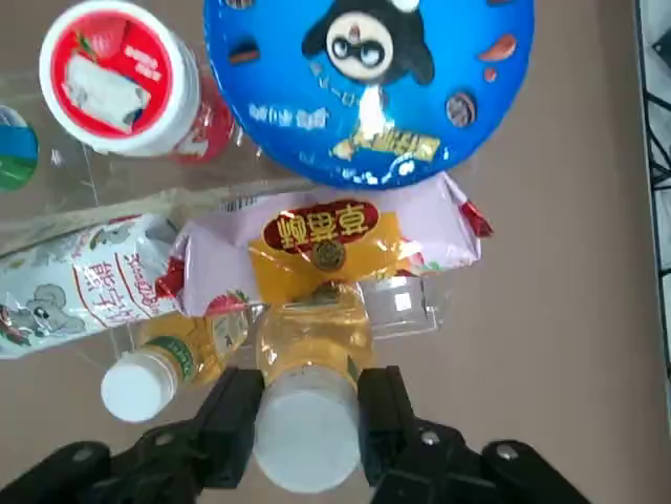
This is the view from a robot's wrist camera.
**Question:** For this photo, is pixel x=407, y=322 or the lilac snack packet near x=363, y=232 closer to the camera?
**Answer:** That's the lilac snack packet near x=363, y=232.

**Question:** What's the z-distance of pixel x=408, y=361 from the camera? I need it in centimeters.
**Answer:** Roughly 40.9 cm.

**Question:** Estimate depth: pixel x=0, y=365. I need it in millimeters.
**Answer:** That's 410 mm.

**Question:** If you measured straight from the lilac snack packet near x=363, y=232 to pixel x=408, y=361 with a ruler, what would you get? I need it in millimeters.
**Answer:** I'd say 234 mm.

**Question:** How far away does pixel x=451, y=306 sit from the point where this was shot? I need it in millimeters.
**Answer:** Somewhere near 400 mm.

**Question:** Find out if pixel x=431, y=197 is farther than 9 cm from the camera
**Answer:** Yep.

